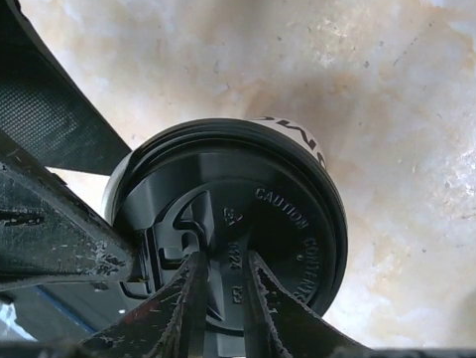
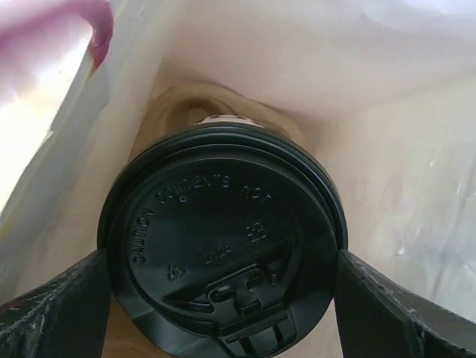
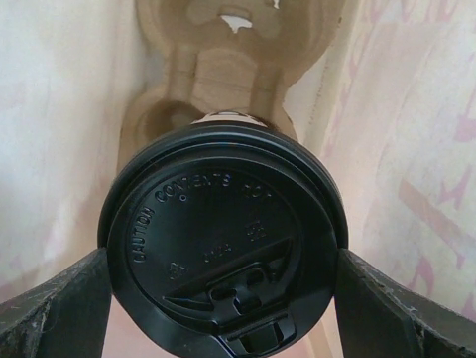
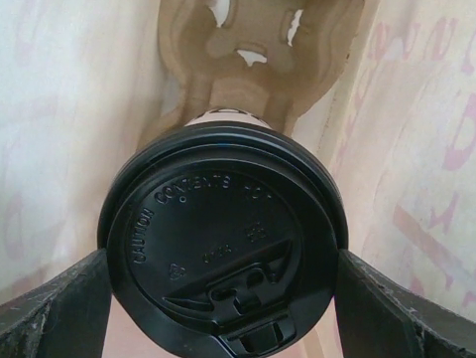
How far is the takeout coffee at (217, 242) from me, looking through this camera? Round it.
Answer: 13 cm.
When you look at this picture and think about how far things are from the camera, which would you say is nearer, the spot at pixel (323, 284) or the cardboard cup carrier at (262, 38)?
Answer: The spot at pixel (323, 284), by the look of it.
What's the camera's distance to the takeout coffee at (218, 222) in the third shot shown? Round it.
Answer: About 13 cm from the camera.
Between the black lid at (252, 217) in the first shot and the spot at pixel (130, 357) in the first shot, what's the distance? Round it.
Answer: roughly 8 cm
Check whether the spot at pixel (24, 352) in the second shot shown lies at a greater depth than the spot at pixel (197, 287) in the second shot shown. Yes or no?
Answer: no
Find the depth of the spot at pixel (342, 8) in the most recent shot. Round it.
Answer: The depth is 21 cm.
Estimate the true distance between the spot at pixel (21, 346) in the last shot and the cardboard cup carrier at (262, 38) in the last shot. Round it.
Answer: About 19 cm.
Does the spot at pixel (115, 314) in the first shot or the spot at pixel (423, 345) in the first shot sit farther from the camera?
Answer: the spot at pixel (115, 314) in the first shot
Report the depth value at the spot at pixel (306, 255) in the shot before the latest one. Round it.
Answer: 13 cm.
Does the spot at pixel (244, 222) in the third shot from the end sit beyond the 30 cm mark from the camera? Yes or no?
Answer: no
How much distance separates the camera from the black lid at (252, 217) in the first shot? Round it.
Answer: 14 cm or so.
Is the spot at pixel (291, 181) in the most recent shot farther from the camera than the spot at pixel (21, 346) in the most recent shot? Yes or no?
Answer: yes
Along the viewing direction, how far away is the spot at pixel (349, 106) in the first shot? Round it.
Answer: About 23 cm.
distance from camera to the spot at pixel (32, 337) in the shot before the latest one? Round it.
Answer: Approximately 8 cm.
